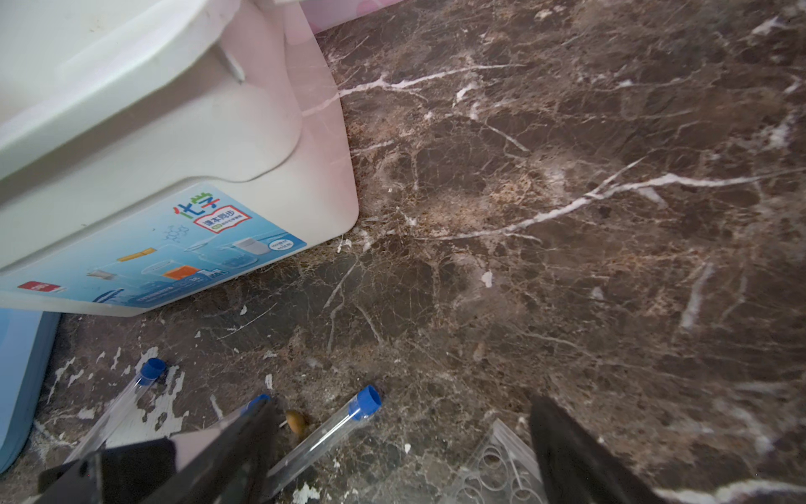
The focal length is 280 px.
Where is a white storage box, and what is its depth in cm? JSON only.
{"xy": [177, 169], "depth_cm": 13.7}
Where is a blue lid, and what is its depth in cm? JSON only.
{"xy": [367, 400], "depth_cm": 18.9}
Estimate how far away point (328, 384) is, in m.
0.213
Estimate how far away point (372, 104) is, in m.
0.300
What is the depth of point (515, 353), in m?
0.184
